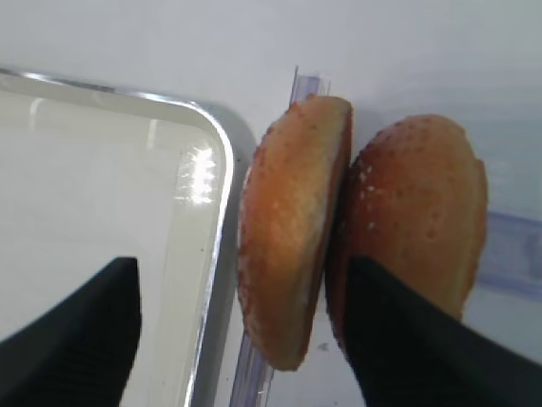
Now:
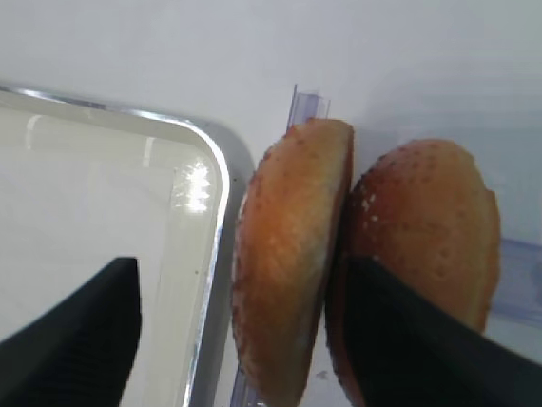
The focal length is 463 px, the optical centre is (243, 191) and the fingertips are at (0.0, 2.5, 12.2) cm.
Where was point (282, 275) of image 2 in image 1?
[284, 236]
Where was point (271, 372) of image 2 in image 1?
[274, 331]
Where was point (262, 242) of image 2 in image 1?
[266, 207]
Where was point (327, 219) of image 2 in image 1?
[326, 184]
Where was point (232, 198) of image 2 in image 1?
[236, 178]
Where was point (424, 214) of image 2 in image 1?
[417, 181]
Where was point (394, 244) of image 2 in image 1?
[388, 211]
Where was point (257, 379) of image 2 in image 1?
[261, 338]
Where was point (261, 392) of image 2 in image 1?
[265, 349]
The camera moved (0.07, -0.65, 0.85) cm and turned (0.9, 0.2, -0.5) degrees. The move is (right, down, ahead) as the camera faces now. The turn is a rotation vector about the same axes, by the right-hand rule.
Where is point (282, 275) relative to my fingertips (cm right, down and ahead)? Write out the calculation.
Same point in image 1: (284, 236)
Lens distortion: small
Corrected for the turn = (284, 236) rotated by (-0.9, -0.2, 0.5) degrees = (282, 244)
Parallax in y = 244 − 275 = -31 px
Pixels from centre = 244 − 191 = 53 px
Depth = (focal length × move down − pixels from centre × move ahead) / parallax = (463 × (-0.65) − 53 × 0.85) / (-31) = (-300.95 − 45.05) / (-31) = -346 / (-31) = 11.2 cm
Right of the camera = (x − centre x) × depth / focal length = (282 − 243) × 11.2 / 463 = 0.9 cm
Down from the camera = (y − centre y) × depth / focal length = (275 − 191) × 11.2 / 463 = 2.0 cm
Offset = (right, down, depth) − fingertips = (0.9, 2.0, 11.2) − (0.0, 2.5, 12.2) = (0.9, -0.5, -1.0) cm
Between the fingers? yes
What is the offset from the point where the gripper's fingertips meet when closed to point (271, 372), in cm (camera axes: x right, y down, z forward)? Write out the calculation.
Same point in image 1: (274, 331)
Lens distortion: small
Corrected for the turn = (274, 331) rotated by (-0.9, -0.2, 0.5) degrees = (271, 339)
Parallax in y = 339 − 372 = -33 px
Pixels from centre = 339 − 191 = 148 px
Depth = (focal length × move down − pixels from centre × move ahead) / parallax = (463 × (-0.65) − 148 × 0.85) / (-33) = (-300.95 − 125.8) / (-33) = -426.75 / (-33) = 12.9 cm
Right of the camera = (x − centre x) × depth / focal length = (271 − 243) × 12.9 / 463 = 0.8 cm
Down from the camera = (y − centre y) × depth / focal length = (372 − 191) × 12.9 / 463 = 5.0 cm
Offset = (right, down, depth) − fingertips = (0.8, 5.0, 12.9) − (0.0, 2.5, 12.2) = (0.8, 2.5, 0.7) cm
Between the fingers? no
